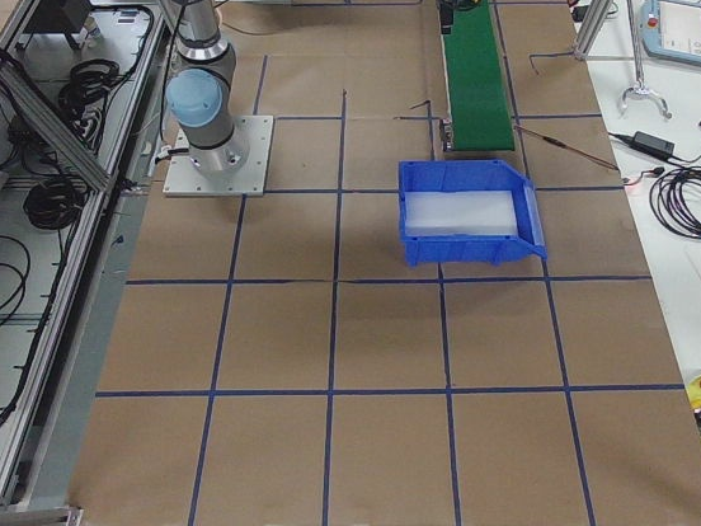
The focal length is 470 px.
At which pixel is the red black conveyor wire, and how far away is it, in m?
(554, 141), 1.251 m
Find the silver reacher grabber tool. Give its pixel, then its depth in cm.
(641, 89), 143.0 cm
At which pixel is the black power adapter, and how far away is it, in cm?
(641, 142), 131.5 cm
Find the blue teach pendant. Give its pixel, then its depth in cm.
(677, 31), 152.6 cm
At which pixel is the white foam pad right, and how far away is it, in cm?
(467, 211), 111.1 cm
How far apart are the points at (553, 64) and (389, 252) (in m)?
0.784
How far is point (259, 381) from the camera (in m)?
0.956
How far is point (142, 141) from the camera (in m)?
2.287
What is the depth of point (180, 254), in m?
1.095
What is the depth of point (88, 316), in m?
1.862
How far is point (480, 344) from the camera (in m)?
0.989
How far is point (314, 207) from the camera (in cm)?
115.7
